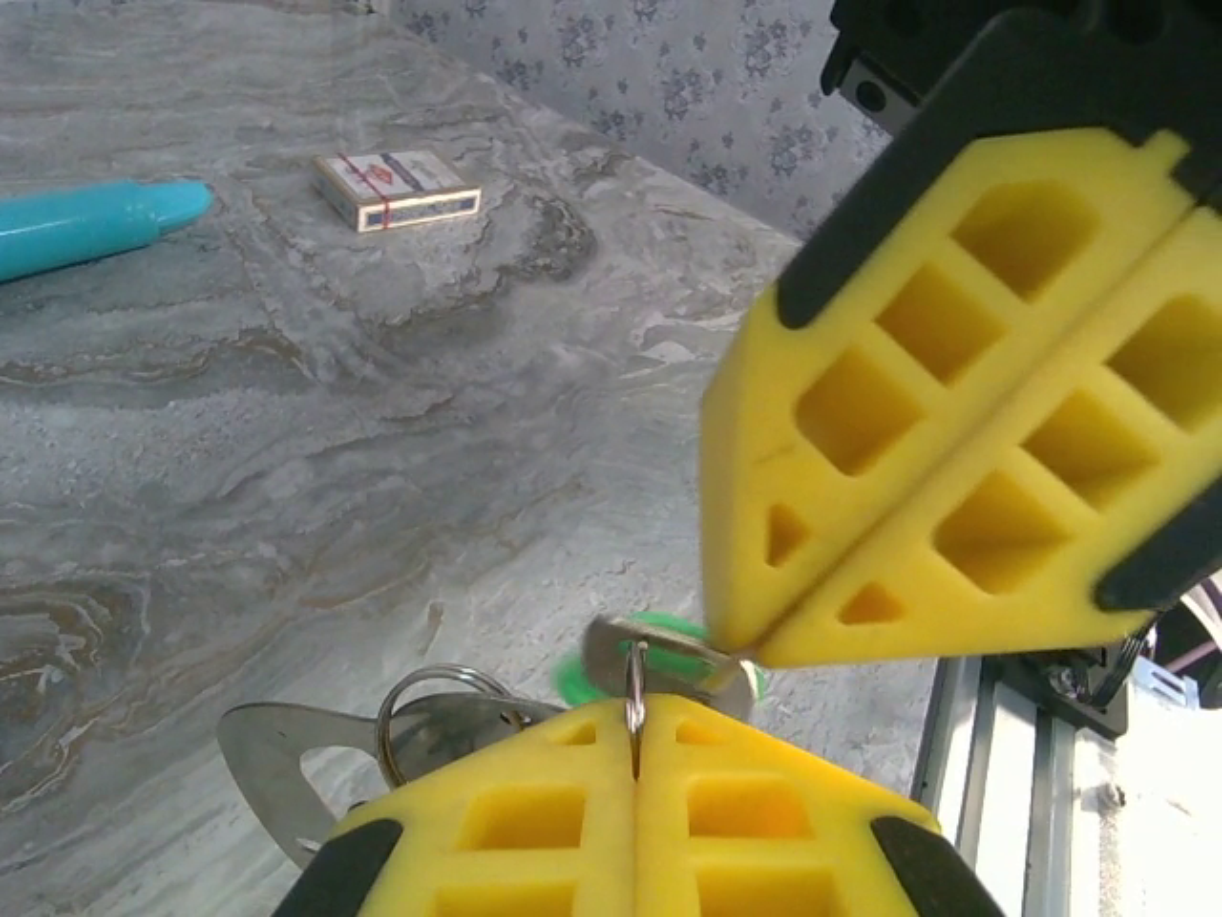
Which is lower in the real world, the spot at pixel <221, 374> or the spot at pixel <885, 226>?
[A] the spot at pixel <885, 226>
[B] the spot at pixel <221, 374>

[B]

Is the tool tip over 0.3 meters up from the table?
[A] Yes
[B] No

[B]

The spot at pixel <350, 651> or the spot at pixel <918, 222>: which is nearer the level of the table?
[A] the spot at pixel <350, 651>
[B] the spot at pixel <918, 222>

[A]

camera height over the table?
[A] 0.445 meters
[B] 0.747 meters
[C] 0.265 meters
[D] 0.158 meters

[C]

